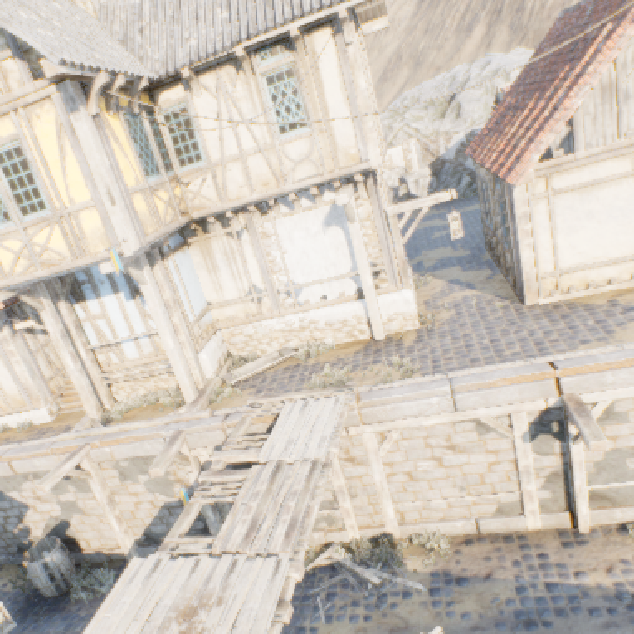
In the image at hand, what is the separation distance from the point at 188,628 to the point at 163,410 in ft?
23.8

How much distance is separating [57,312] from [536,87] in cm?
1287

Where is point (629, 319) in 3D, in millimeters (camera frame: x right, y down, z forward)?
(6063, 106, 11074)

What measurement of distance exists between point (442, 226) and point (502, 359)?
13.2 metres

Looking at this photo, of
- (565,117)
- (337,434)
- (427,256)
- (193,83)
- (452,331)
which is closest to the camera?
(337,434)

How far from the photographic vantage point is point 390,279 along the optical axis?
43.4ft

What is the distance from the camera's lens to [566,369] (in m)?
9.62

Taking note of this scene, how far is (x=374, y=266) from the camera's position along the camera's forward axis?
43.3 feet

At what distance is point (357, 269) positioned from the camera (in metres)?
13.3

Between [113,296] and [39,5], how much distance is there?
19.6ft

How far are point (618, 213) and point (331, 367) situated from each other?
686 cm

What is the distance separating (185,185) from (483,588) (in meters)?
10.5

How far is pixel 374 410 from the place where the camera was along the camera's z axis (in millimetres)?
10260

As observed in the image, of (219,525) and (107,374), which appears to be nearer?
(219,525)

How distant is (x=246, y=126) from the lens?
38.9 feet

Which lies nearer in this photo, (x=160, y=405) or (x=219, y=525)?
(x=219, y=525)

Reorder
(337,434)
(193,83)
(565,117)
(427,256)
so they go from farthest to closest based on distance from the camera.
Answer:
(427,256) > (193,83) > (565,117) > (337,434)

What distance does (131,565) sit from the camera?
706 centimetres

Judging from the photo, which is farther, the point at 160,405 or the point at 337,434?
the point at 160,405

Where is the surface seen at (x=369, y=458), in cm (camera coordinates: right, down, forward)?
(102, 289, 1065)

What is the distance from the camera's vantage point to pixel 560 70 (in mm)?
12969

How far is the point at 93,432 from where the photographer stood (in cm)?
1184

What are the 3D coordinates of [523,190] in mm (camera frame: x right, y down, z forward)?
(4355, -2659, 12126)
